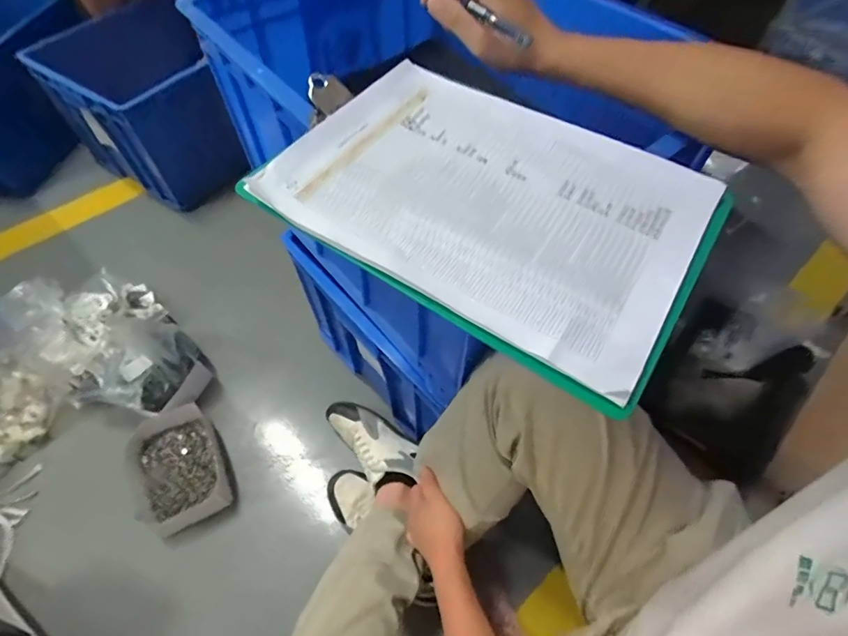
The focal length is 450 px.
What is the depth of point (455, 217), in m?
0.329
